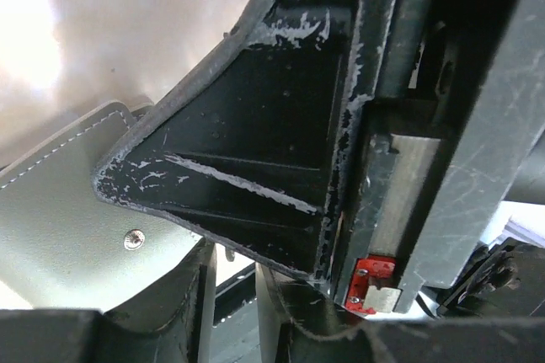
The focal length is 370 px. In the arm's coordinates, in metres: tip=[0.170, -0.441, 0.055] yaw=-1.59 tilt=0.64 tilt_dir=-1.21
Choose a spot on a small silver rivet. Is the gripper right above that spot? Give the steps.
Small silver rivet: pixel (133, 240)
Where the gripper would land: (187, 202)
Offset right in the picture ≈ -0.033 m
Offset up in the picture ≈ 0.004 m
Picture right, in the arm's axes = (cos(yaw), sin(yaw)) = (cos(-1.59), sin(-1.59)) = (-0.019, -1.000)
Picture up, in the arm's axes = (-sin(yaw), cos(yaw)) = (1.000, -0.019)
Move = offset right × picture right + offset up × picture up = -0.033 × (-0.019, -1.000) + 0.004 × (1.000, -0.019) = (0.005, 0.033) m
Goal = tip + move = (0.170, -0.441) + (0.005, 0.033) = (0.175, -0.408) m
Length of the move = √(0.005² + 0.033²) = 0.033 m
Lined up (within 0.02 m)? 0.033 ≥ 0.02, so no
